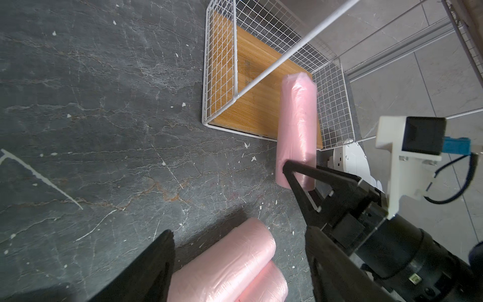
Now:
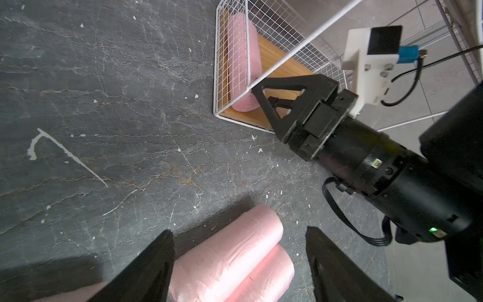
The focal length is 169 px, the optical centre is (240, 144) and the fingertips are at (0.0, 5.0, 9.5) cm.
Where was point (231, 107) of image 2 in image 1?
[221, 116]
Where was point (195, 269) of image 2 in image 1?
[175, 298]
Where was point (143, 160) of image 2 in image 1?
[122, 177]
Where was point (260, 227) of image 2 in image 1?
[250, 245]
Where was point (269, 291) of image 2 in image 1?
out of view
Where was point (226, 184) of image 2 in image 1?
[215, 197]
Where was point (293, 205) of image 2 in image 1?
[289, 215]
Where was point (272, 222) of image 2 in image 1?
[263, 239]
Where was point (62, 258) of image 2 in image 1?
[28, 291]
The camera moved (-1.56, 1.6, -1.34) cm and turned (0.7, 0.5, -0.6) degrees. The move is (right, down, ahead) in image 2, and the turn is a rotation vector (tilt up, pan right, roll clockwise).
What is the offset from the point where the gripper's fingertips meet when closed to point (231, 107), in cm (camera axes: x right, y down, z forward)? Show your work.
Same point in image 1: (221, 116)
Lens distortion: small
Without the rotation = (221, 116) rotated by (-0.7, -0.5, 0.6) degrees = (220, 118)
Shift in x = 220 - 231 = -11 px
Pixels from centre = 220 - 240 = -20 px
Depth = (focal length · move right - pixels from centre · move ahead) / shift = (169 · (-1.56) - (-20) · (-1.34)) / (-11) = (-263.64 - 26.8) / (-11) = -290.44 / (-11) = 26.4 cm
Right of the camera ≈ -1.5 cm
Down from the camera ≈ -5.4 cm
Offset = (right, down, depth) - fingertips = (-1.5, -5.4, 26.4) - (0.0, 5.0, 9.5) = (-1.5, -10.4, 16.9) cm
Would the fingertips close on that exact spot? no
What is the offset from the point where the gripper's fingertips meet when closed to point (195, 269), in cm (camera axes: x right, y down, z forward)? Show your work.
Same point in image 1: (175, 298)
Lens distortion: small
Without the rotation = (175, 298) rotated by (-0.7, -0.5, 0.6) degrees = (171, 302)
Shift in y = 302 - 269 = 33 px
Pixels from centre = 302 - 144 = 158 px
Depth = (focal length · move down - pixels from centre · move ahead) / shift = (169 · 1.6 - 158 · (-1.34)) / 33 = (270.4 - (-211.72)) / 33 = 482.12 / 33 = 14.6 cm
Right of the camera ≈ -4.0 cm
Down from the camera ≈ 10.1 cm
Offset = (right, down, depth) - fingertips = (-4.0, 10.1, 14.6) - (0.0, 5.0, 9.5) = (-4.0, 5.1, 5.1) cm
Would the fingertips close on that exact spot? no
